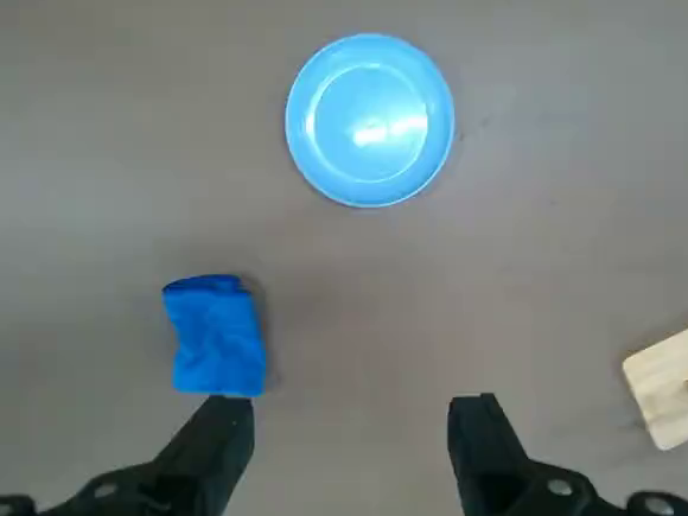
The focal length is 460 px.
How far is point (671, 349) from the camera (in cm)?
62.5
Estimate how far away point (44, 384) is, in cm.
61.7
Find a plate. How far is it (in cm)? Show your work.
Location: (370, 123)
Edge pixels: (369, 34), (369, 206)
Apparent span = 206 - 34 = 172 px
Physical span ≈ 19.8 cm
Distance = focal length * physical span / apparent span = 460 * 19.8 / 172 = 53.0 cm
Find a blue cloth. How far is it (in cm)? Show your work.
Location: (220, 358)
Edge pixels: (178, 342), (260, 331)
Apparent span = sqrt((260 - 178)^2 + (342 - 331)^2) = 83 px
Physical span ≈ 10.2 cm
Distance = focal length * physical span / apparent span = 460 * 10.2 / 83 = 56.5 cm
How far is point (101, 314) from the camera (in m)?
0.60
